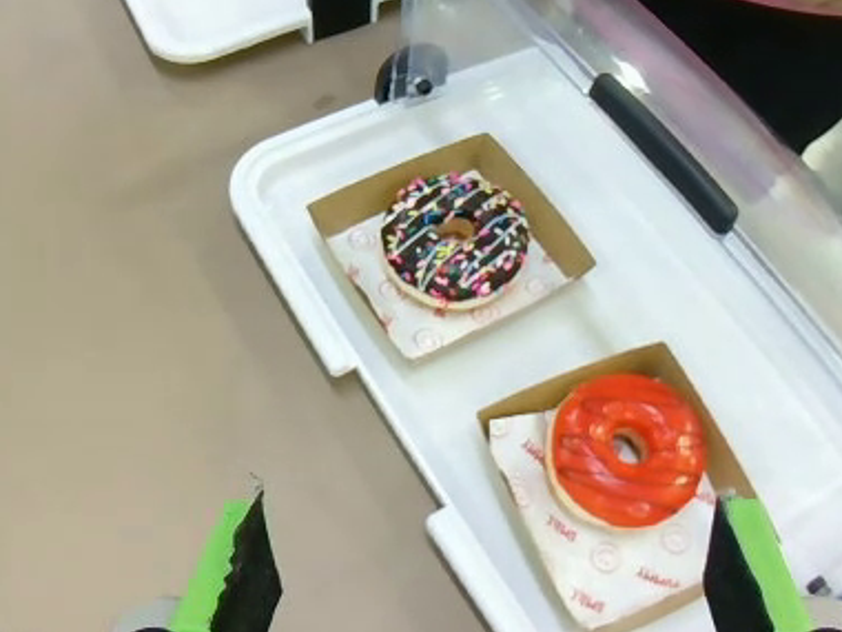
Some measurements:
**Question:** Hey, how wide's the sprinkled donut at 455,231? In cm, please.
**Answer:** Around 9 centimeters, I'd say.

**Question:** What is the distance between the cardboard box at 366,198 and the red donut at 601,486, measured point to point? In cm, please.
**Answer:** Estimated: 24 centimeters.

